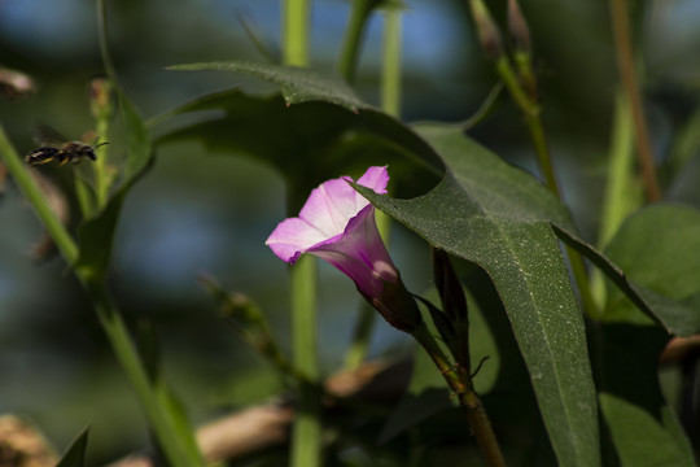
Question: Work out how far the surface at x=311, y=385 is from the camera's viewpoint.
Answer: 19.7 centimetres.

Question: Now determine: the green leaf at x=309, y=139 or the flower tube at x=349, y=244, which is farther from the camera?
Answer: The green leaf.

Question: Say how much deeper the bee in flight at x=58, y=148 sits than the flower petal at x=326, y=214.
Answer: 2.3 centimetres.

Question: What is the range offset of the surface at x=310, y=145 behind the surface at x=499, y=184?
Answer: 3.4 centimetres.

Question: What's the depth of the surface at x=245, y=126 in this frame?
Answer: 19.0 centimetres.

Question: I'm wondering how far the flower tube at x=349, y=244 is from the flower petal at x=326, y=214.
Answer: 0.5 centimetres.

Question: What is the distance between the bee in flight at x=58, y=148 and the green leaf at x=309, y=139, measured point to point?
Answer: 4.0 centimetres.

